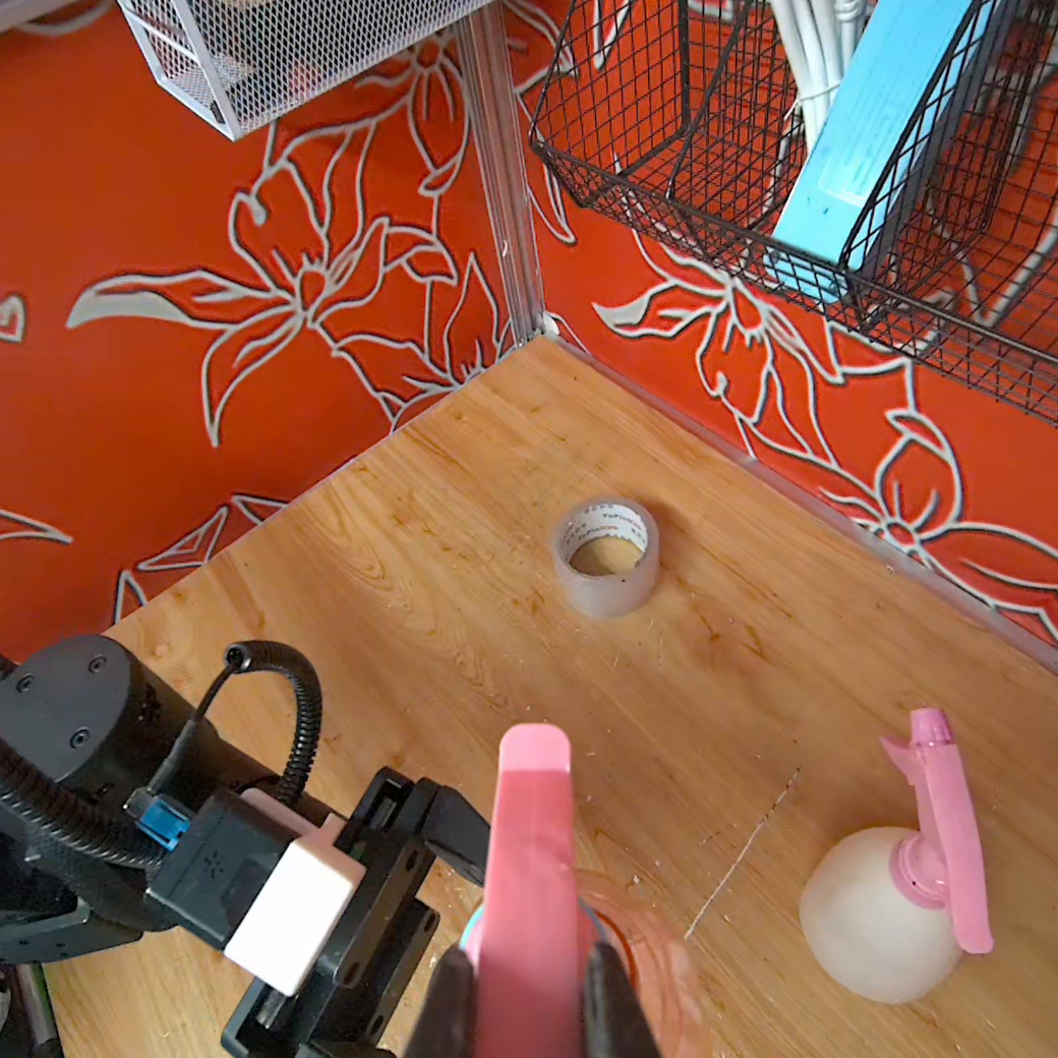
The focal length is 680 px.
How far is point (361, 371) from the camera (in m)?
0.783
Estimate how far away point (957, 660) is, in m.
0.529
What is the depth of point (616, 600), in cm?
58.6
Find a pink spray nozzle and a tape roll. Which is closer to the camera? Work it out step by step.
Pink spray nozzle: pixel (935, 862), depth ≈ 30.0 cm
Tape roll: pixel (602, 595), depth ≈ 58.2 cm
Comparison: 30.0 < 58.2
Answer: pink spray nozzle
